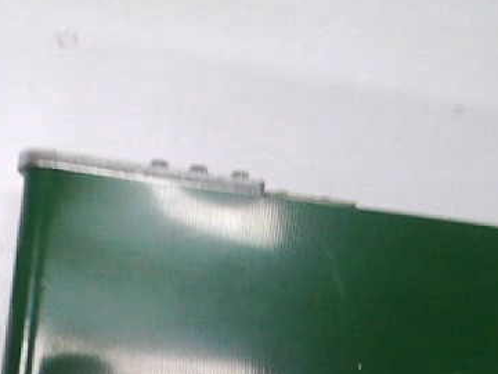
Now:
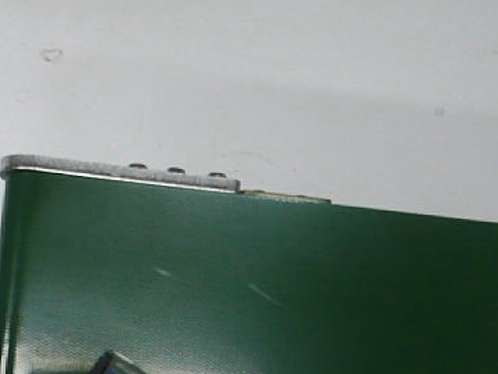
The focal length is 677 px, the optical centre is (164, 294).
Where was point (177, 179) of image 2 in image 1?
[201, 178]
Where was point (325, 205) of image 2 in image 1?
[349, 209]
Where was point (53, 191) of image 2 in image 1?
[74, 190]
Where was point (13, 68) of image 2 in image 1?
[26, 57]
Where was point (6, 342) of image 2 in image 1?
[25, 341]
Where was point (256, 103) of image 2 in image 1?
[273, 98]
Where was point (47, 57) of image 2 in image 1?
[61, 46]
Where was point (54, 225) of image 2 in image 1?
[75, 224]
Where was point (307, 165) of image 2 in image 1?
[323, 163]
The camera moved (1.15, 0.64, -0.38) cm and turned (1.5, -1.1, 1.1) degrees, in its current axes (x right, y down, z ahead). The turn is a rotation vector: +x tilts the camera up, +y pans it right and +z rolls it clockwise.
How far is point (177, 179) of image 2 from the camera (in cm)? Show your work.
In image 1: (201, 178)
Lens distortion: small
Without the rotation = (201, 178) rotated by (-1.5, 1.1, -1.1) degrees = (212, 195)
Disparity in x = 212 − 177 = 35 px
Pixels from centre = 212 − 164 = 48 px
Depth = (focal length × move right − pixels from centre × move ahead) ÷ disparity = (677 × 1.15 − 48 × (-0.38)) ÷ 35 = (778.55 − (-18.24)) ÷ 35 = 796.79 ÷ 35 = 22.8 cm
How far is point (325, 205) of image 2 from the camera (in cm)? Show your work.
In image 1: (349, 209)
Lens distortion: small
Without the rotation = (349, 209) rotated by (-1.5, 1.1, -1.1) degrees = (361, 223)
Disparity in x = 361 − 325 = 36 px
Pixels from centre = 361 − 164 = 197 px
Depth = (focal length × move right − pixels from centre × move ahead) ÷ disparity = (677 × 1.15 − 197 × (-0.38)) ÷ 36 = (778.55 − (-74.86)) ÷ 36 = 853.41 ÷ 36 = 23.7 cm
